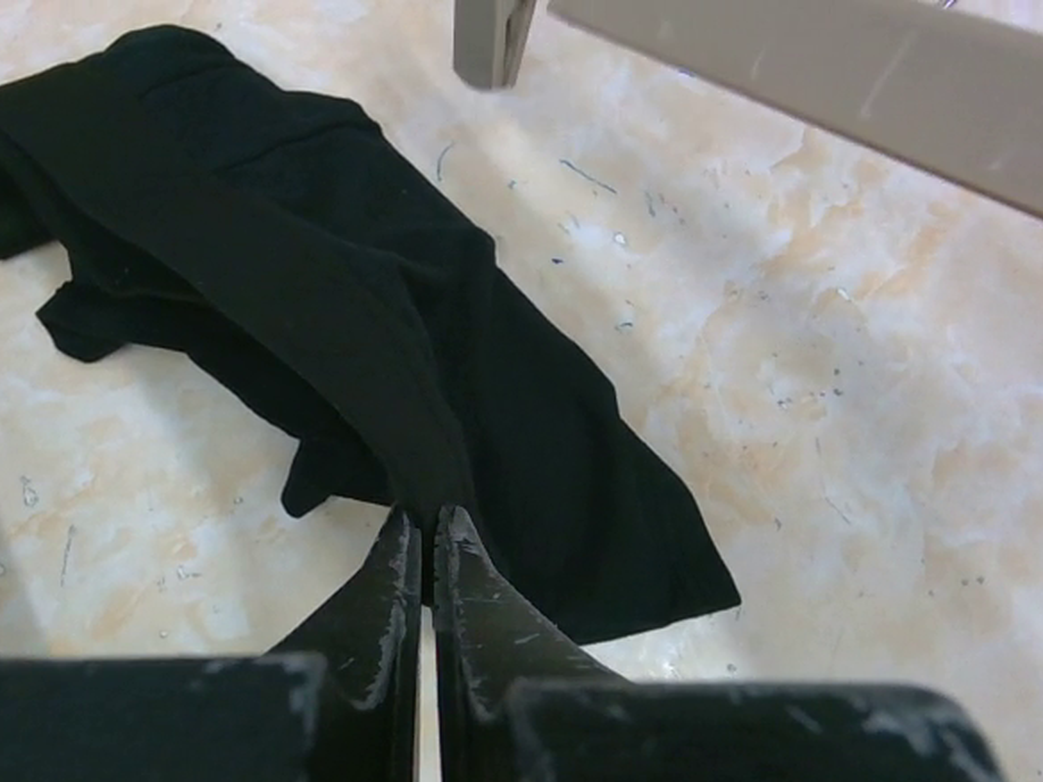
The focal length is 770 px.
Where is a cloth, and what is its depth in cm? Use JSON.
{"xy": [277, 257], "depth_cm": 22.3}
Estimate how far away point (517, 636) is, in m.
0.086
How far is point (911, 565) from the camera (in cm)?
25.4
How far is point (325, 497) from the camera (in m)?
0.245
